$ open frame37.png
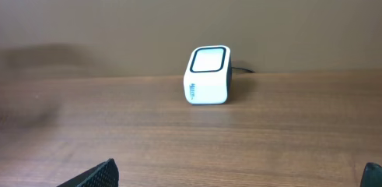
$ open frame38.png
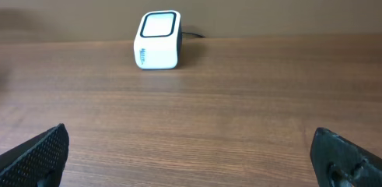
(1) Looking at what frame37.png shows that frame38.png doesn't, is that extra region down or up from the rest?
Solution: up
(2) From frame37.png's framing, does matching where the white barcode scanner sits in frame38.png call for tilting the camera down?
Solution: yes
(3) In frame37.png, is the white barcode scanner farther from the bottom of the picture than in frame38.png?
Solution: no
